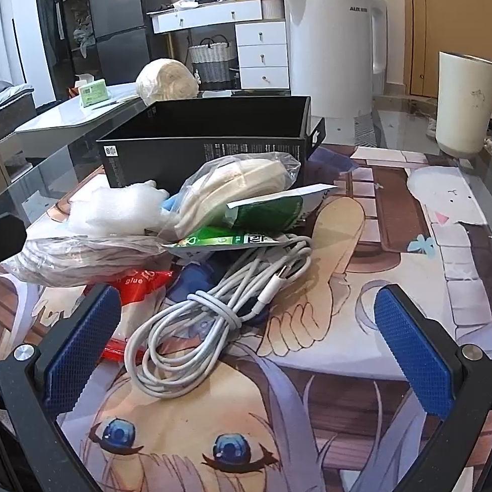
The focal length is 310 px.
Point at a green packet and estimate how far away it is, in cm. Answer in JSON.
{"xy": [273, 213], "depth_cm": 17.6}
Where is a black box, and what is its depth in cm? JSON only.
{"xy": [151, 145], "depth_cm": 23.2}
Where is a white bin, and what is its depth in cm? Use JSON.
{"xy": [469, 81], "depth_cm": 27.0}
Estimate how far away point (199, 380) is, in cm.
13.9
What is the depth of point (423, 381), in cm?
6.5
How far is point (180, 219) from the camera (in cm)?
18.5
